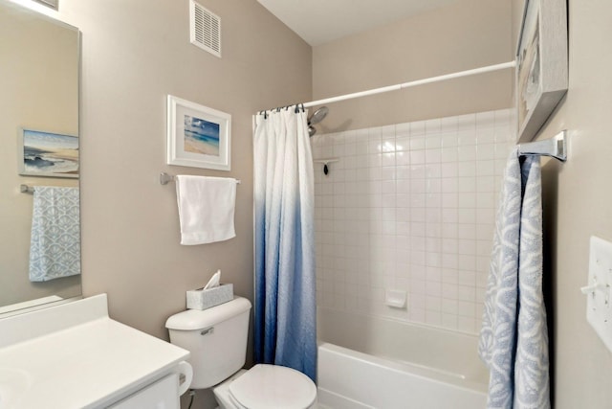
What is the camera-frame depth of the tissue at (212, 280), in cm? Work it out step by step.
Opposite edges: (220, 270), (204, 290)
Physical size across the line of sight ≈ 14.1 cm
Apparent size = sqrt((220 - 204)^2 + (290 - 270)^2) = 26 px
Focal length ≈ 290 px
Depth = focal length * physical size / apparent size = 290 * 14.1 / 26 = 157.3 cm
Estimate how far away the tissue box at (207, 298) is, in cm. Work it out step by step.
Opposite edges: (186, 302), (233, 292)
Physical size across the line of sight ≈ 25.0 cm
Apparent size = sqrt((233 - 186)^2 + (302 - 292)^2) = 48 px
Depth = focal length * physical size / apparent size = 290 * 25.0 / 48 = 151.0 cm
